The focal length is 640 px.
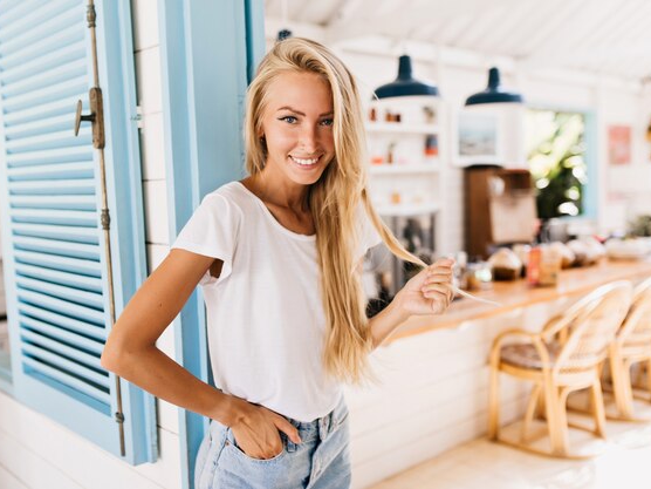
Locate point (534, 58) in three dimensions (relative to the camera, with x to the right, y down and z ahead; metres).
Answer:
(2.61, -2.33, 8.05)

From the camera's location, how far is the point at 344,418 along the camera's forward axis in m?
1.56

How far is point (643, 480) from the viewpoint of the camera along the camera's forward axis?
3.26 metres

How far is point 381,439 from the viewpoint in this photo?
3.22 meters

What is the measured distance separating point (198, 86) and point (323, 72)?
40 centimetres

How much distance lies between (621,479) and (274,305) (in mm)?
2705

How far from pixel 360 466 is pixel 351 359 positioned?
1.82 m

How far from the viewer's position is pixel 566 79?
9076 mm

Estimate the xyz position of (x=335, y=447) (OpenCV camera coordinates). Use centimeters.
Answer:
(2, 48, 151)

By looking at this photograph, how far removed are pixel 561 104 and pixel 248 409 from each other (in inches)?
346

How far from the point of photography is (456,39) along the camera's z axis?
7.33 m

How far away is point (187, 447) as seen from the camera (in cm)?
170

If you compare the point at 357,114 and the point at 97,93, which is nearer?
the point at 357,114

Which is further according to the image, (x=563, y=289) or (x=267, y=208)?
(x=563, y=289)

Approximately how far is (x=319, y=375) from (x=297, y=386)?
7 cm

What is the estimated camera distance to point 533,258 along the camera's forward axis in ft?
13.4

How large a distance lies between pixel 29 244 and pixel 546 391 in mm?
2740

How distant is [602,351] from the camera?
367 cm

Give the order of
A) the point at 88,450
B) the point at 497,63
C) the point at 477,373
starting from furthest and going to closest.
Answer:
the point at 497,63
the point at 477,373
the point at 88,450

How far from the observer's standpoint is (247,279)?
136cm

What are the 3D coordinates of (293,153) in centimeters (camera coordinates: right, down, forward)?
(-7, -20, 138)

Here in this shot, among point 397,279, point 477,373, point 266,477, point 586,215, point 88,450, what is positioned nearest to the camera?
point 266,477

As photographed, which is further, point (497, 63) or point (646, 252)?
point (497, 63)
